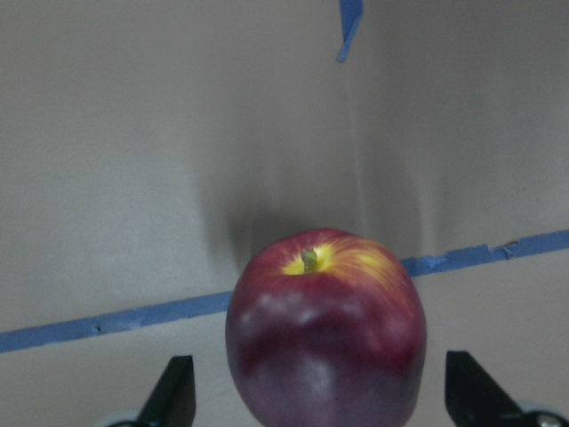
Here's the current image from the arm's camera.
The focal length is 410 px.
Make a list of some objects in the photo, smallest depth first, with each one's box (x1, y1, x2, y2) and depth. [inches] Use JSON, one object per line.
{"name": "red apple", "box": [226, 229, 426, 427], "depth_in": 5.2}
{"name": "blue tape strip", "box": [0, 230, 569, 353], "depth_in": 7.7}

